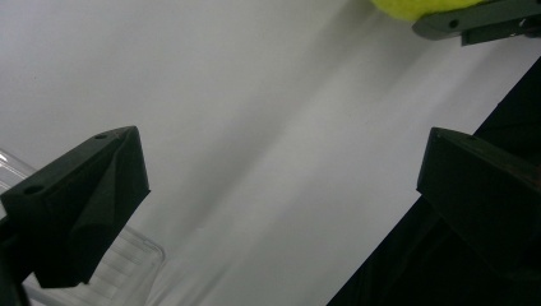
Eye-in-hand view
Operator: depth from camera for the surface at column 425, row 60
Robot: Depth: 187 mm.
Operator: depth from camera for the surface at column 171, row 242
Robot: Depth: 181 mm.
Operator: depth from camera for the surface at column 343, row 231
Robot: Depth: 199 mm.
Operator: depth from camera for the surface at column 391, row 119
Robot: Depth: 190 mm.
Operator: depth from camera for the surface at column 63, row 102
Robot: Depth: 157 mm.
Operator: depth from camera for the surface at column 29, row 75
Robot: Depth: 152 mm.
